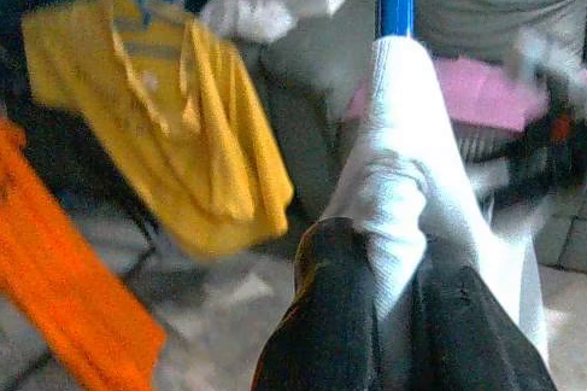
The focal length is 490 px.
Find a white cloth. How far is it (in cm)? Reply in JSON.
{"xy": [405, 191], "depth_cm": 8.1}
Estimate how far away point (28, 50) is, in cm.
85.3
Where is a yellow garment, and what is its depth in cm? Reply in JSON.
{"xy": [164, 92], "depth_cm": 87.0}
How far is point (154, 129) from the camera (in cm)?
89.6
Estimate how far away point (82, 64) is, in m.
0.845
